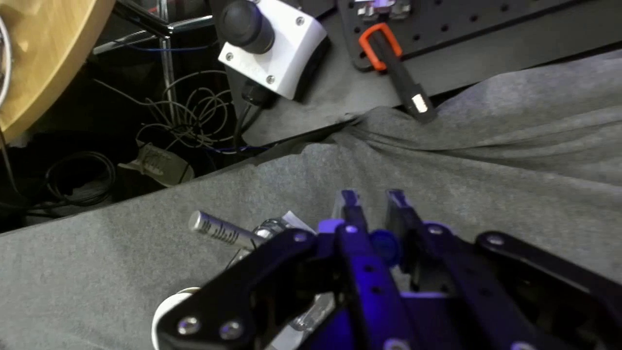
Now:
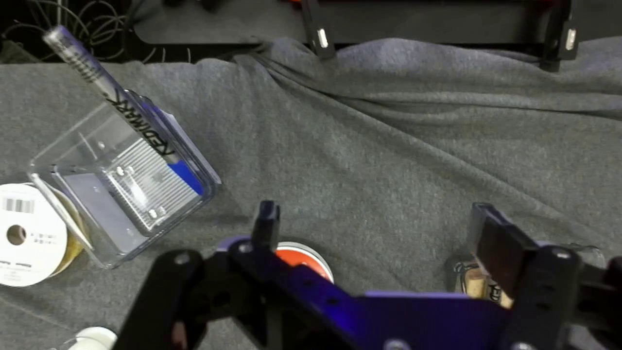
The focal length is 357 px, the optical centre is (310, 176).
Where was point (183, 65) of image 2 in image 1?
[290, 158]
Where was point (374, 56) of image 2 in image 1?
[481, 103]
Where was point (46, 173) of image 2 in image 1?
hidden
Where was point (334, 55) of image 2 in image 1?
[435, 116]
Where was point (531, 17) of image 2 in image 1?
out of view
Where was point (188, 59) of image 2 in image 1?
[292, 149]
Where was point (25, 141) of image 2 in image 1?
[181, 253]
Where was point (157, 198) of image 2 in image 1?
hidden
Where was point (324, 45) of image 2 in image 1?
[423, 111]
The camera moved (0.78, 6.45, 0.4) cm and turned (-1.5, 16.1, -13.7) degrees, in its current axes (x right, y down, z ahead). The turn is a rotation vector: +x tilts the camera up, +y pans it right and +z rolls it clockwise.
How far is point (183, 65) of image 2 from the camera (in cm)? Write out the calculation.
Match in image 1: (290, 158)
Lens distortion: small
Corrected for the turn = (290, 158) rotated by (1.5, -16.1, 13.7) degrees = (192, 130)
Parallax in y = 130 - 65 = 65 px
Pixels from centre = 130 - 176 = -46 px
Depth = (focal length · move down - pixels from centre · move ahead) / parallax = (357 · 6.45 - (-46) · 0.4) / 65 = (2302.65 - (-18.4)) / 65 = 2321.05 / 65 = 35.7 cm
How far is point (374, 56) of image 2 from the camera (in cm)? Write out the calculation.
Match in image 1: (481, 103)
Lens distortion: small
Corrected for the turn = (481, 103) rotated by (1.5, -16.1, 13.7) degrees = (383, 128)
Parallax in y = 128 - 56 = 72 px
Pixels from centre = 128 - 176 = -48 px
Depth = (focal length · move down - pixels from centre · move ahead) / parallax = (357 · 6.45 - (-48) · 0.4) / 72 = (2302.65 - (-19.2)) / 72 = 2321.85 / 72 = 32.2 cm
